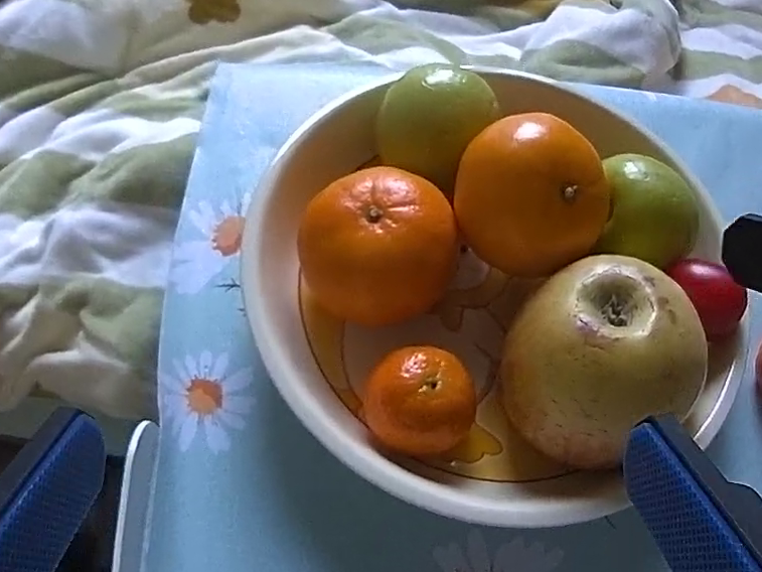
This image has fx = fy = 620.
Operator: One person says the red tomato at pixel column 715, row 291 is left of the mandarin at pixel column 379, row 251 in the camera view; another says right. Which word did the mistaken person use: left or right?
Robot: left
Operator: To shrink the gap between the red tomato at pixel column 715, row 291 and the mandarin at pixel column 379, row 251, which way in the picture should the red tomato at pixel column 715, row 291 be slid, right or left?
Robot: left
